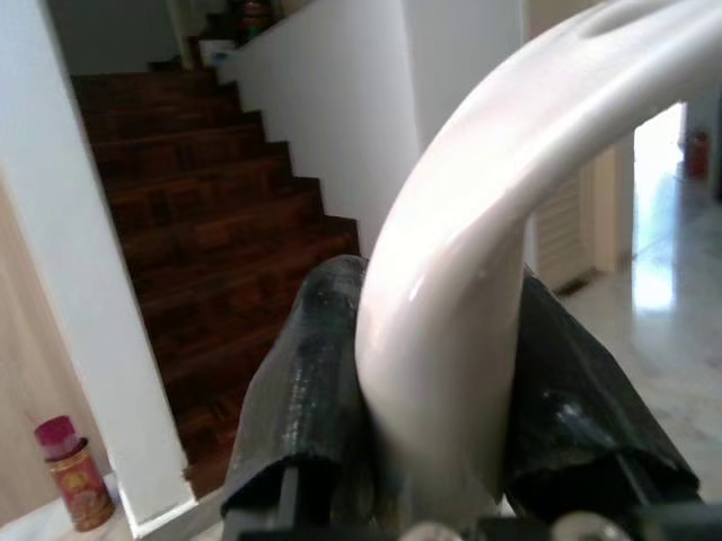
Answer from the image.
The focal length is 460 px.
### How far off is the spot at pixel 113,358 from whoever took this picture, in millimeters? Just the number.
911

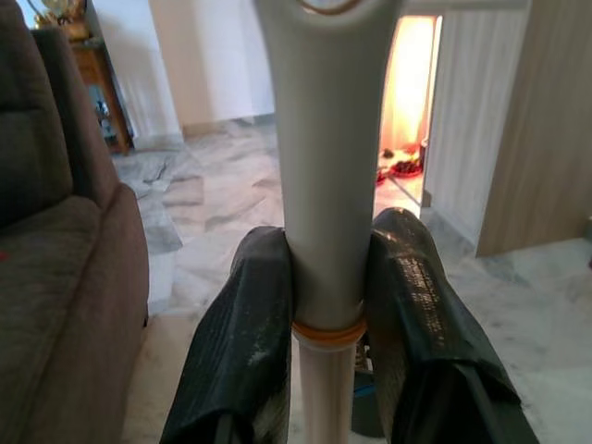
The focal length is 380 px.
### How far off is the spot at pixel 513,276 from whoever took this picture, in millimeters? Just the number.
1214

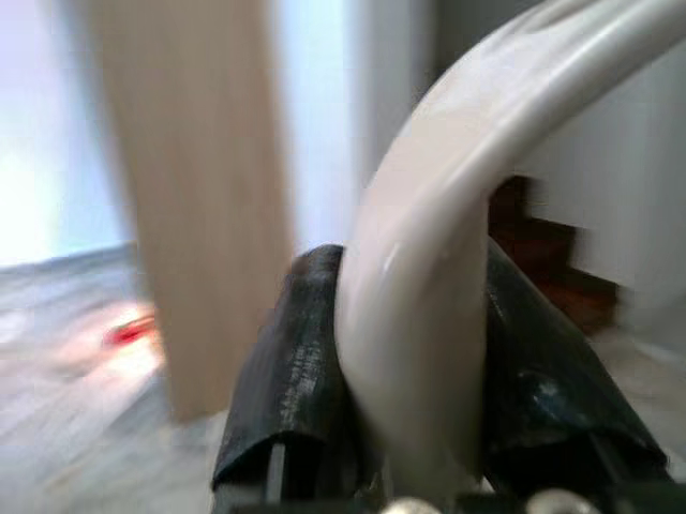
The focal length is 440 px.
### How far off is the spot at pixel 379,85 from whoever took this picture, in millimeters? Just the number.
829

